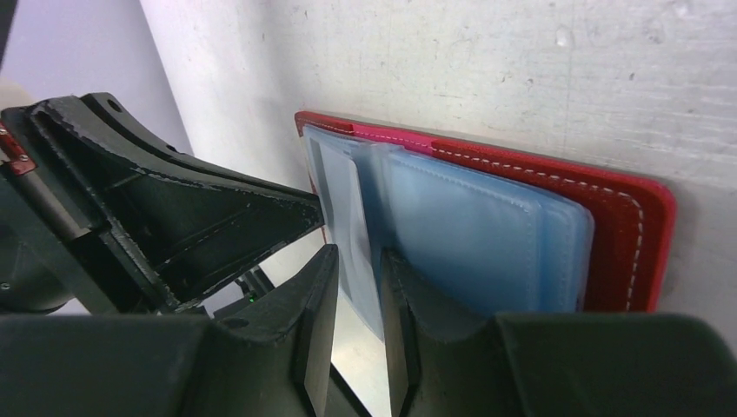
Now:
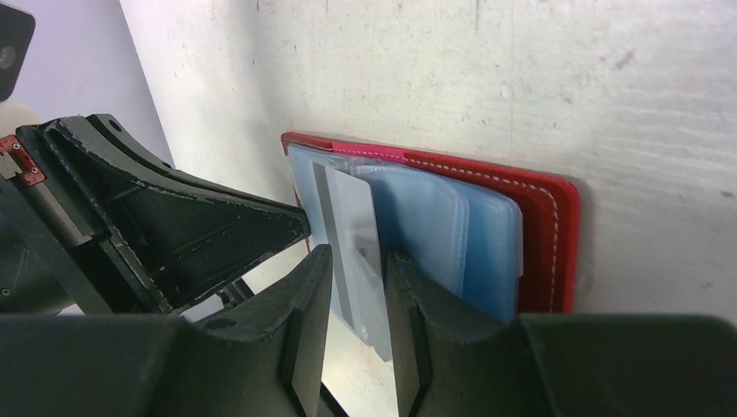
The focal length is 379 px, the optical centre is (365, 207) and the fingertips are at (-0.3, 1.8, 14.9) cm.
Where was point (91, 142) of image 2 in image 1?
[85, 125]
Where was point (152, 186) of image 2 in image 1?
[153, 173]
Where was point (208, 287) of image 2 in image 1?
[217, 280]
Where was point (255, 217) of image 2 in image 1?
[266, 205]
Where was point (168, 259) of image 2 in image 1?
[173, 251]
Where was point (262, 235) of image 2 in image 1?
[273, 225]
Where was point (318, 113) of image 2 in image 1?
[332, 87]
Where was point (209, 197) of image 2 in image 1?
[215, 184]
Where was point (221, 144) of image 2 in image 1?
[236, 130]
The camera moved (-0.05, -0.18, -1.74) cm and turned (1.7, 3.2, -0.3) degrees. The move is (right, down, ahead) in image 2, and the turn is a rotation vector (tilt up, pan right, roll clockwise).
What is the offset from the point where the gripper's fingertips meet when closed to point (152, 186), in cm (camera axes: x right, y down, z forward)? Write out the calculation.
Same point in image 1: (153, 173)
Lens distortion: small
With the camera's turn undone = (153, 173) rotated by (-1.7, -3.2, 0.3) degrees = (125, 182)
Shift in x = 125 - 152 = -27 px
Pixels from centre = 125 - 365 = -240 px
Depth = (focal length * move right - pixels from centre * move ahead) / shift = (379 * (-0.05) - (-240) * (-1.74)) / (-27) = (-18.95 - 417.6) / (-27) = -436.55 / (-27) = 16.2 cm
Right of the camera = (x - centre x) * depth / focal length = (152 - 365) * 16.2 / 379 = -9.1 cm
Down from the camera = (y - centre y) * depth / focal length = (186 - 207) * 16.2 / 379 = -0.9 cm
From the fingertips = (right, down, depth) - fingertips = (-9.1, -0.9, 16.2) - (-0.3, 1.8, 14.9) = (-8.8, -2.7, 1.3) cm
If I closed now, would that point be between the fingertips? no
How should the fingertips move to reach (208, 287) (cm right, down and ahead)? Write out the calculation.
Same point in image 1: (217, 280)
Lens distortion: small
With the camera's turn undone = (217, 280) rotated by (-1.7, -3.2, 0.3) degrees = (191, 293)
Shift in x = 191 - 208 = -17 px
Pixels from centre = 191 - 365 = -174 px
Depth = (focal length * move right - pixels from centre * move ahead) / shift = (379 * (-0.05) - (-174) * (-1.74)) / (-17) = (-18.95 - 302.76) / (-17) = -321.71 / (-17) = 18.9 cm
Right of the camera = (x - centre x) * depth / focal length = (208 - 365) * 18.9 / 379 = -7.8 cm
Down from the camera = (y - centre y) * depth / focal length = (287 - 207) * 18.9 / 379 = 4.0 cm
From the fingertips = (right, down, depth) - fingertips = (-7.8, 4.0, 18.9) - (-0.3, 1.8, 14.9) = (-7.5, 2.2, 4.0) cm
If I closed now, would that point be between the fingertips? no
